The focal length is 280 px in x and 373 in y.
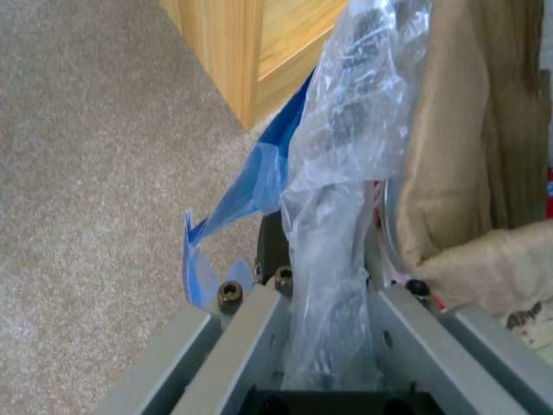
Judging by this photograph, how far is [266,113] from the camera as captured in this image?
1.709ft

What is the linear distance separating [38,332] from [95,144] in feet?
0.738

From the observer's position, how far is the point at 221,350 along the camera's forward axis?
72 mm

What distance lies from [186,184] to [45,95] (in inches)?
10.79

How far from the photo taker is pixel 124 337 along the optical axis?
387 mm

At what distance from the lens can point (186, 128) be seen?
0.497m

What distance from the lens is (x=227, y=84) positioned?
0.490 meters

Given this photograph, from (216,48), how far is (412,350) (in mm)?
472

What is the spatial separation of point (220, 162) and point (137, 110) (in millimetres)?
165

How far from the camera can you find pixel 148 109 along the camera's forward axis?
0.497 m

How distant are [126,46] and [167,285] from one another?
0.359 metres

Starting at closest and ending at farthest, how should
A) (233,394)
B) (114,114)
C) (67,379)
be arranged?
(233,394) < (67,379) < (114,114)

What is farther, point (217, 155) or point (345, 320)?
point (217, 155)

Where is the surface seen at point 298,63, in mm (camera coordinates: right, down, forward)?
(38, -193, 494)

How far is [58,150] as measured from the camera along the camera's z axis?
0.451m

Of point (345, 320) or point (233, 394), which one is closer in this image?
point (233, 394)

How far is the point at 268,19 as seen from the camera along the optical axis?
42.4cm

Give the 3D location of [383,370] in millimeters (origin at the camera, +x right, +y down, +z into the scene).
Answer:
(35, 39, 91)

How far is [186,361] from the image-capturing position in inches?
2.89

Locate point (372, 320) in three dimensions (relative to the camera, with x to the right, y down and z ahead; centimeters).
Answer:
(3.3, 2.8, 9.5)

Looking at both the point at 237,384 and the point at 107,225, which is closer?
the point at 237,384

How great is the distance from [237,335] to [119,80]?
1.799 feet

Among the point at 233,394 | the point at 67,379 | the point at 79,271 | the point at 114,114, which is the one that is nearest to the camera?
the point at 233,394
